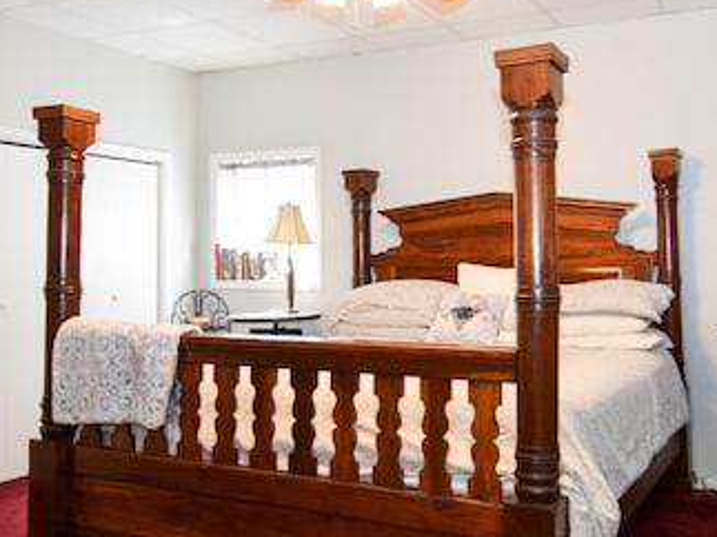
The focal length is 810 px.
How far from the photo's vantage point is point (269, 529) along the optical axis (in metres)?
2.48

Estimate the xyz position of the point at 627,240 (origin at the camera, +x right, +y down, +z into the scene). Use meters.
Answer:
(1.43, -0.15, 4.17)

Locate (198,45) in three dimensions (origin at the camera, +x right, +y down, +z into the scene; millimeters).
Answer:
(-934, -1327, 4939)

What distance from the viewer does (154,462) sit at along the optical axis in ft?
8.97

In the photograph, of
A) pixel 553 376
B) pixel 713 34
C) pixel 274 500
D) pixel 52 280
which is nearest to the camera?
pixel 553 376

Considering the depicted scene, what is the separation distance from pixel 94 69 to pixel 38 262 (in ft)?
3.91

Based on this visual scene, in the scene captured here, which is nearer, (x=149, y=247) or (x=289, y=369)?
(x=289, y=369)

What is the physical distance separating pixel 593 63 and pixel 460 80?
78 cm

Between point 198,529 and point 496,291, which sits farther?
point 496,291

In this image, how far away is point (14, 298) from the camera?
15.0 feet

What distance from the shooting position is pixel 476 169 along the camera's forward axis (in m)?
4.60

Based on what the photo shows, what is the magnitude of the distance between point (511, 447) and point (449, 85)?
293 cm

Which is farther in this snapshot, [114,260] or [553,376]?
[114,260]

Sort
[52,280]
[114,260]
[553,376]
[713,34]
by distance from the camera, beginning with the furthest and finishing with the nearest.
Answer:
[114,260] > [713,34] > [52,280] > [553,376]

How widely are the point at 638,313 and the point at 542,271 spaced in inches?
70.6

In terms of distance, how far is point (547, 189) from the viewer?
206cm

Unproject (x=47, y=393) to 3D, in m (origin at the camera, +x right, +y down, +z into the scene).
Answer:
(-1.07, 0.44, 2.96)

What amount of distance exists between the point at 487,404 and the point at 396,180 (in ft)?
9.49

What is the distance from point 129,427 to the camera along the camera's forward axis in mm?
2844

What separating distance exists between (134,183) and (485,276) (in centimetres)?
239

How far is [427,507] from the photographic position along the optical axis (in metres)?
2.19

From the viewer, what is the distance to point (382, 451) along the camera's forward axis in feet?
7.53

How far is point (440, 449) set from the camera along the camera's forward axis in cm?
221
